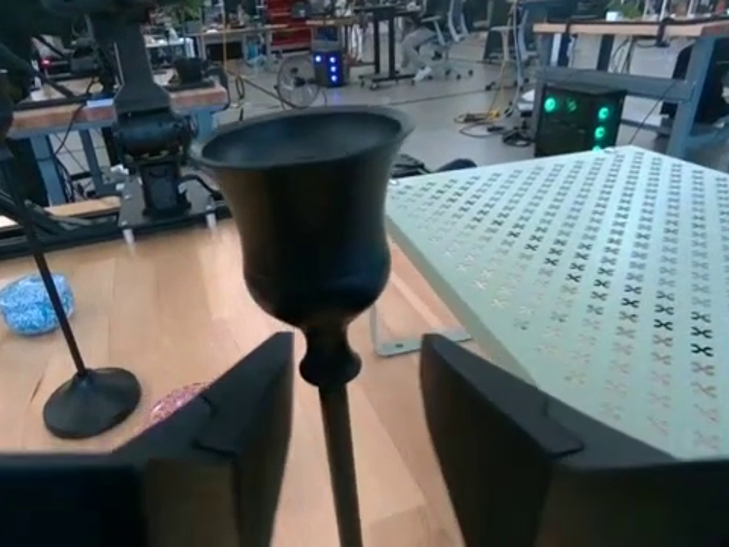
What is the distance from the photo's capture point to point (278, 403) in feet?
0.269

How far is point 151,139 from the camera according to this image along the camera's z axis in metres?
0.574

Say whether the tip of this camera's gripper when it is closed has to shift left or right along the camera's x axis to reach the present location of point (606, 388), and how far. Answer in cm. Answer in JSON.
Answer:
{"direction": "right", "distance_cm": 7.6}

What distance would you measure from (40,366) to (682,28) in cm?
340.2

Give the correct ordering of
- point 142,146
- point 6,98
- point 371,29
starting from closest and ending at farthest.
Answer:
point 6,98 → point 142,146 → point 371,29

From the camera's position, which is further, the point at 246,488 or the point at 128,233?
the point at 128,233

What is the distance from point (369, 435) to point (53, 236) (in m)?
0.498

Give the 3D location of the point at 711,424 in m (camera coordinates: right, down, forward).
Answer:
(0.098, 0.043, 0.150)

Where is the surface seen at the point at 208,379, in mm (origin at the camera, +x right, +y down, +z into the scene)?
(-121, 82, 372)

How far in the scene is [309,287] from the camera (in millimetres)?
73

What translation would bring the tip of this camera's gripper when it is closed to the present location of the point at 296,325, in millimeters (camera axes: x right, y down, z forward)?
(-11, -9, -31)

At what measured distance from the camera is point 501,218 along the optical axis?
0.282 m

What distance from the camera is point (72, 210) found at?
71.5 centimetres

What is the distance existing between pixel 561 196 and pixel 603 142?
3367mm

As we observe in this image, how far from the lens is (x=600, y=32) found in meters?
3.204

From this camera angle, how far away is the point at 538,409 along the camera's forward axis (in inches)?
2.88

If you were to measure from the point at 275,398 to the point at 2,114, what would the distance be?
26.7 centimetres

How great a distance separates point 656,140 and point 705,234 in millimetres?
3622

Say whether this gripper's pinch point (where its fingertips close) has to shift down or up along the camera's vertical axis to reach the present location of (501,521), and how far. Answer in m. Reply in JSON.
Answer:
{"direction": "down", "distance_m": 0.018}

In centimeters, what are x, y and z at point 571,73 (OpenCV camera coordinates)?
(138.5, -134.8, 344.8)

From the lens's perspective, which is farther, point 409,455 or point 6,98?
point 409,455

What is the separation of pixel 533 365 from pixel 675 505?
0.440 feet

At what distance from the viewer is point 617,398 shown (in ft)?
0.522

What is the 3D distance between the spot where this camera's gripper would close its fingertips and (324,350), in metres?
0.026

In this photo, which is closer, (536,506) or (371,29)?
(536,506)

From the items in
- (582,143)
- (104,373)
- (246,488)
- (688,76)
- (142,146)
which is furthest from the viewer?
(582,143)

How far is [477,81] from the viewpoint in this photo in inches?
222.52
